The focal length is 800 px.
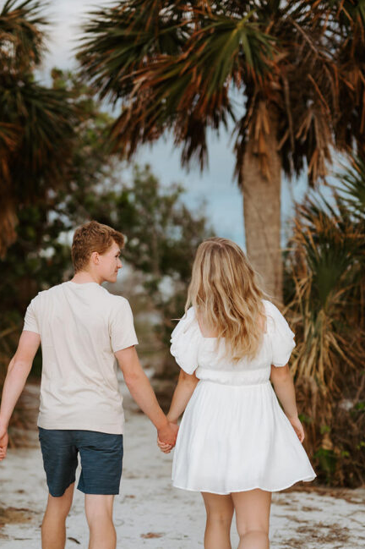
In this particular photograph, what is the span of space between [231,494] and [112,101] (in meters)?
6.06

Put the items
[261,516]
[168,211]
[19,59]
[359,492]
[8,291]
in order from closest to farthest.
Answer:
[261,516] < [359,492] < [19,59] < [8,291] < [168,211]

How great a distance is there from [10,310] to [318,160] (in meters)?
5.92

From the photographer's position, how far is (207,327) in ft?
10.9

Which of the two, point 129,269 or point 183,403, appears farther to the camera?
point 129,269

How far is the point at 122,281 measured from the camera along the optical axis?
21.6 m

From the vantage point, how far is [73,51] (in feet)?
28.2

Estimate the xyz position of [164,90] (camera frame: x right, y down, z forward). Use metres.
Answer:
(-0.18, -1.75, 7.72)

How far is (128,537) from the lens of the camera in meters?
5.12

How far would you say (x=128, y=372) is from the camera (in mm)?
3432

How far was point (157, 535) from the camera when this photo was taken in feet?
16.9

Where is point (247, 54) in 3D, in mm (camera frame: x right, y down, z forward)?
(571, -1951, 7221)

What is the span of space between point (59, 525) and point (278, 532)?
2.09 metres

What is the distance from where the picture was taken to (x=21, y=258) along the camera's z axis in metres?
12.5

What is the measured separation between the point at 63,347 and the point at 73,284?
0.92ft

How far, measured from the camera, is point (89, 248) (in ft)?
11.5

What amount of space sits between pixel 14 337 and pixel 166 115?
330 cm

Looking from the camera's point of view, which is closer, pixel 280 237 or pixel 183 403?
pixel 183 403

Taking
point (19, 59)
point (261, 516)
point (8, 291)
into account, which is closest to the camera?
point (261, 516)

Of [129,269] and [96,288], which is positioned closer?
[96,288]

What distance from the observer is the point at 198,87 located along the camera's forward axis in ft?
24.6

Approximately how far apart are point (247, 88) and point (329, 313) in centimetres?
265

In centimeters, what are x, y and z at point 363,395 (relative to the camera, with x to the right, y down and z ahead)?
(153, 102, 679)
